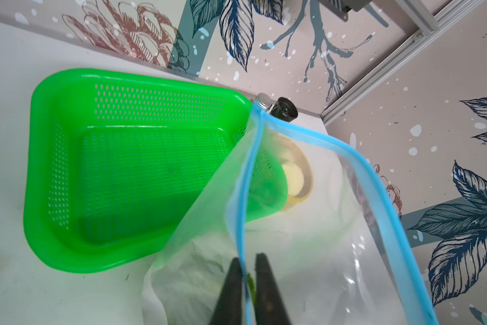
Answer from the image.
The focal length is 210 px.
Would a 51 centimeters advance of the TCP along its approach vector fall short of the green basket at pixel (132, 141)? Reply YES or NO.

NO

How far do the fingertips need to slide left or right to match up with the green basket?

From here, 22 centimeters to the left.

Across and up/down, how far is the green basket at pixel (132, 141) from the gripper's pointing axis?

It's 22 centimeters to the left and 9 centimeters down.

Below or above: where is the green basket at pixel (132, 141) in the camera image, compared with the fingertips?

In the camera image, the green basket at pixel (132, 141) is above the fingertips.

